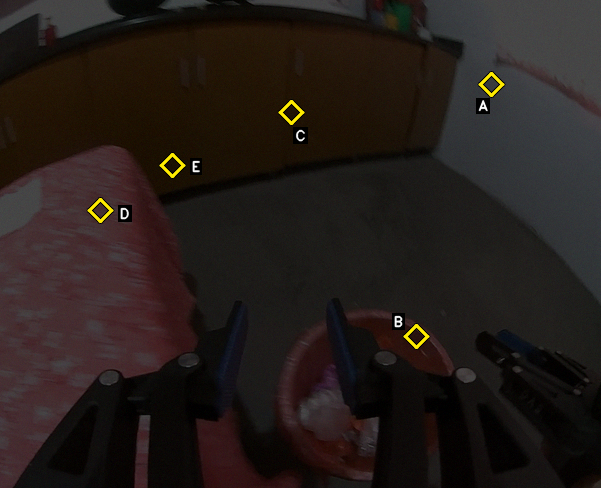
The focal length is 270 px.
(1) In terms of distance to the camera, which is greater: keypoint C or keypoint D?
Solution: keypoint C
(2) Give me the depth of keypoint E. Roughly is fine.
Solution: 38 inches
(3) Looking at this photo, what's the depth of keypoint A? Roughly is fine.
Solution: 43 inches
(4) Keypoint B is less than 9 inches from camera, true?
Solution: no
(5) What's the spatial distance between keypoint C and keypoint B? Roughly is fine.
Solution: 39 inches
